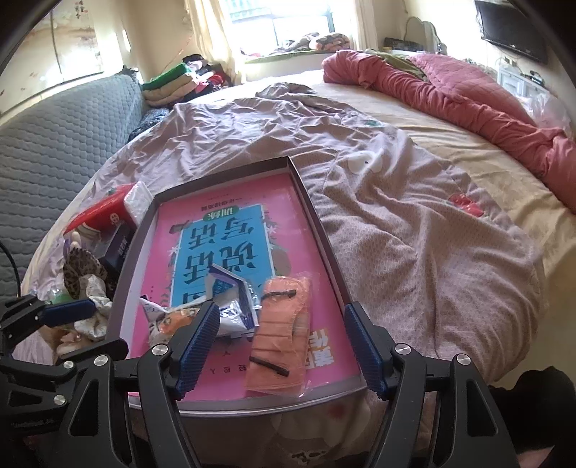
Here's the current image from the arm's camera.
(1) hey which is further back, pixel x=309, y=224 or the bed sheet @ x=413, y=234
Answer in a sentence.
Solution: Between the bed sheet @ x=413, y=234 and pixel x=309, y=224, the one that lies farther from the camera is pixel x=309, y=224.
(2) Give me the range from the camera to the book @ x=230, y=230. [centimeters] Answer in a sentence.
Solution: In camera coordinates, the book @ x=230, y=230 has a depth of 26.5 centimeters.
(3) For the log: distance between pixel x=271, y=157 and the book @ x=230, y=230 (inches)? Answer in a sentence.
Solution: The segment joining pixel x=271, y=157 and the book @ x=230, y=230 has a length of 7.4 inches.
